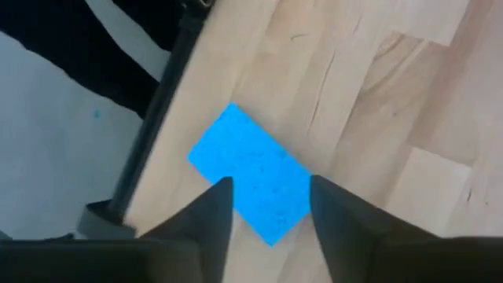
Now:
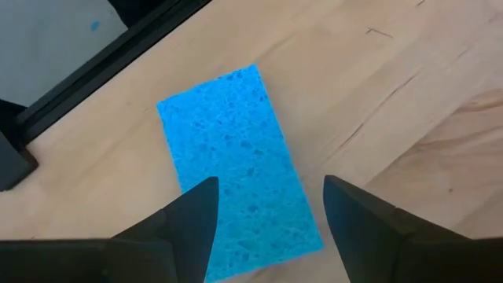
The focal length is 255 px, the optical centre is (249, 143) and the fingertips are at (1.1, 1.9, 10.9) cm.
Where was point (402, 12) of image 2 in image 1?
[307, 15]
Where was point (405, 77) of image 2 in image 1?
[328, 59]
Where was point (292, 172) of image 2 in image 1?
[289, 157]
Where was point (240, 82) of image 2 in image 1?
[228, 117]
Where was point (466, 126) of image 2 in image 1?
[385, 67]
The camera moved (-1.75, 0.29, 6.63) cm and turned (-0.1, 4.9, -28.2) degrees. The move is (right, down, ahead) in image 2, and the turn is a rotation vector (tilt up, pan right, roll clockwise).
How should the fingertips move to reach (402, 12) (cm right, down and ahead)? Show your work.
In image 1: (307, 15)
Lens distortion: small
Corrected for the turn = (307, 15) rotated by (0.1, -4.9, 28.2) degrees = (337, 54)
Disparity in x = 337 - 402 = -65 px
Pixels from centre = 337 - 249 = 88 px
Depth = (focal length * move right - pixels from centre * move ahead) / disparity = (255 * (-1.75) - 88 * 6.63) / (-65) = (-446.25 - 583.44) / (-65) = -1029.69 / (-65) = 15.8 cm
Right of the camera: about 9.7 cm
Down from the camera: about -8.2 cm
From the fingertips = (right, down, depth) - fingertips = (9.7, -8.2, 15.8) - (1.1, 1.9, 10.9) = (8.6, -10.1, 4.9) cm
Would closing now pinch that exact spot? no
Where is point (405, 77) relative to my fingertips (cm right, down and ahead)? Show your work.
In image 1: (328, 59)
Lens distortion: small
Corrected for the turn = (328, 59) rotated by (0.1, -4.9, 28.2) degrees = (335, 102)
Disparity in x = 335 - 405 = -70 px
Pixels from centre = 335 - 249 = 86 px
Depth = (focal length * move right - pixels from centre * move ahead) / disparity = (255 * (-1.75) - 86 * 6.63) / (-70) = (-446.25 - 570.18) / (-70) = -1016.43 / (-70) = 14.5 cm
Right of the camera = (x - centre x) * depth / focal length = (405 - 249) * 14.5 / 255 = 8.9 cm
Down from the camera = (y - centre y) * depth / focal length = (77 - 143) * 14.5 / 255 = -3.8 cm
From the fingertips = (right, down, depth) - fingertips = (8.9, -3.8, 14.5) - (1.1, 1.9, 10.9) = (7.8, -5.7, 3.6) cm
Would closing now pinch that exact spot? no
